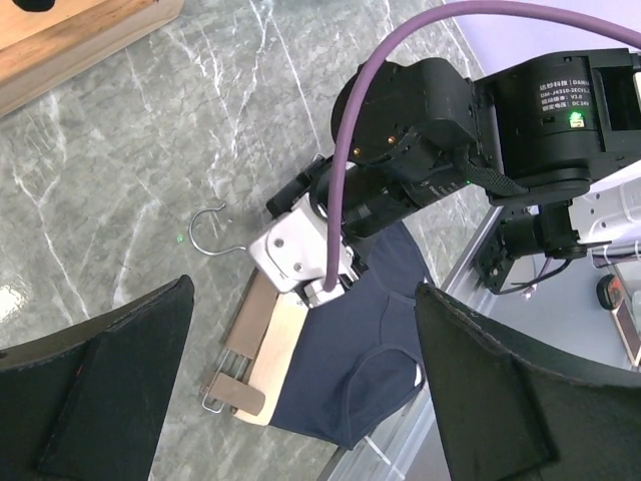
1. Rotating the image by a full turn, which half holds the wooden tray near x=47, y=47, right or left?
Left.
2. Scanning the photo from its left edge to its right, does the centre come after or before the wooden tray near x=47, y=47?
After.
